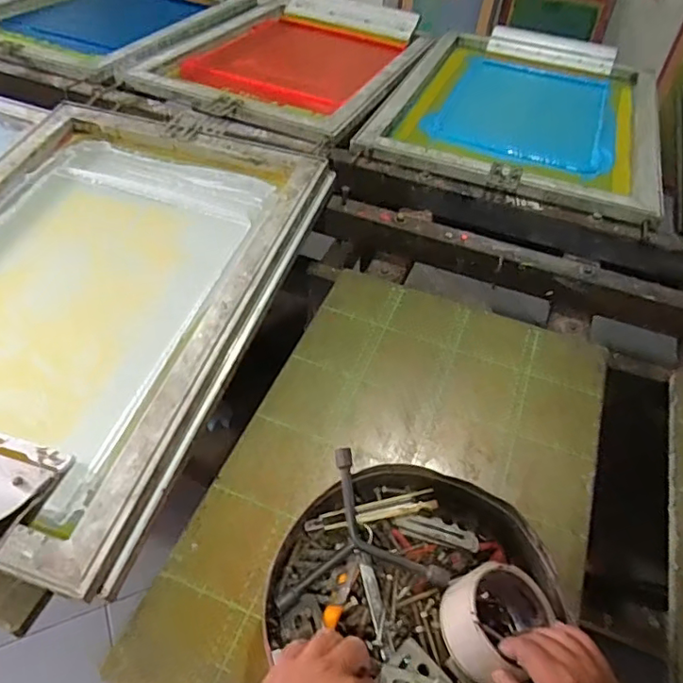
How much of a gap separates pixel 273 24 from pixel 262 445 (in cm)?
121.0

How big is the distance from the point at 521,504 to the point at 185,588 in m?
0.368

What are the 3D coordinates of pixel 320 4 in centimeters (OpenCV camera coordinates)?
(-5.4, -86.0, 143.1)

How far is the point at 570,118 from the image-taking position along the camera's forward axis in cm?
119.5

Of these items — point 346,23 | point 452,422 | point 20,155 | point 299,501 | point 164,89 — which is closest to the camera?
point 299,501

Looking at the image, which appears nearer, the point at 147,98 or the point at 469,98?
the point at 147,98

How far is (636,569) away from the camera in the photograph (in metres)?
1.197

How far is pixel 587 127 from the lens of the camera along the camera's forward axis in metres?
1.151

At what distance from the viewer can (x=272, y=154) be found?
34.58 inches

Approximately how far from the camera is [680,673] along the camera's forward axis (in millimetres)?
515

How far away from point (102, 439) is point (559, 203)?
76.6 centimetres

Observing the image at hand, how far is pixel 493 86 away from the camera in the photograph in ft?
4.045

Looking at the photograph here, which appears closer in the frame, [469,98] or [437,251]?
[437,251]

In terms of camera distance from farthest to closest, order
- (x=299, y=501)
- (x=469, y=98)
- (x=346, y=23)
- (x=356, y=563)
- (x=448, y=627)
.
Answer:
(x=346, y=23) → (x=469, y=98) → (x=299, y=501) → (x=356, y=563) → (x=448, y=627)

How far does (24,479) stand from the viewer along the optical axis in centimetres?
54.5

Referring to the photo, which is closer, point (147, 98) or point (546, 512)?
point (546, 512)

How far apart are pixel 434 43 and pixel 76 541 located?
1.292m

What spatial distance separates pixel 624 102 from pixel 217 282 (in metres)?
1.045

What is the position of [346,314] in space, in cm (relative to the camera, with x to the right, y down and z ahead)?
(0.7, -3.8, 79.4)

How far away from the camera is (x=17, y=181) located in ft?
2.755

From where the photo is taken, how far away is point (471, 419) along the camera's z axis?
696mm

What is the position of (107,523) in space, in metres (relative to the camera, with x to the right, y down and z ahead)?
(-0.221, 0.171, 0.529)

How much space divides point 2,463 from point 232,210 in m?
0.452
